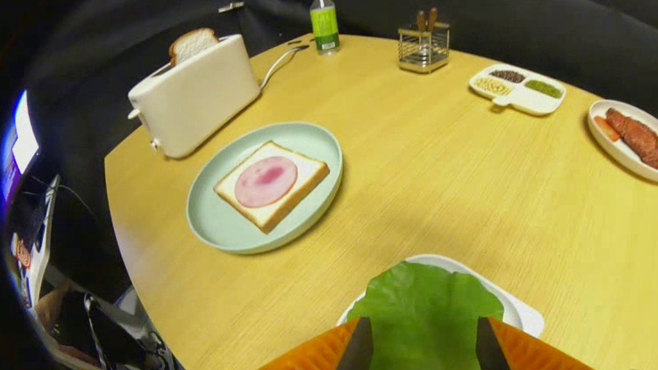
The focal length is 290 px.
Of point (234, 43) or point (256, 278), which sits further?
point (234, 43)

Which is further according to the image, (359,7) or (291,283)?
(359,7)

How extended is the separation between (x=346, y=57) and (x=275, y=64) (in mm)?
171

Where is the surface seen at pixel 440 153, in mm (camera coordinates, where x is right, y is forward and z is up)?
(136, 343, 46)

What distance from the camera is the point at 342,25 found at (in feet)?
2.650

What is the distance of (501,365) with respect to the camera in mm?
76

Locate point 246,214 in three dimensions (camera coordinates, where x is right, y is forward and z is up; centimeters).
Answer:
(-9.4, 31.9, -3.5)

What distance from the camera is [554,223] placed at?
0.227 meters

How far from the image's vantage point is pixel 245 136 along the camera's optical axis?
0.407 meters

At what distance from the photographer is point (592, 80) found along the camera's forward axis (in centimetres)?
39.3

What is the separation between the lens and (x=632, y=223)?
0.611 feet

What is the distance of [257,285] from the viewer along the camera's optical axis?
27.6cm

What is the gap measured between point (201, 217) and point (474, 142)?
363mm

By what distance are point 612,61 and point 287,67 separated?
28.87 inches

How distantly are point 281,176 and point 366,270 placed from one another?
15.8 centimetres

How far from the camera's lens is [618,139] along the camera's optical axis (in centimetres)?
26.5

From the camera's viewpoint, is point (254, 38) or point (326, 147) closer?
point (326, 147)

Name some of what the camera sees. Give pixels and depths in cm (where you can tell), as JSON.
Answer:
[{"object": "green bottle", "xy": [323, 20], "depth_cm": 60.8}, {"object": "white toaster", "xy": [195, 100], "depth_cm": 42.6}, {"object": "white tray", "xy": [521, 315], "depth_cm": 16.7}, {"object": "wire utensil holder", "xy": [423, 45]}, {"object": "green lettuce leaf", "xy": [423, 357]}, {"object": "pale green plate", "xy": [210, 227], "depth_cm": 32.7}]
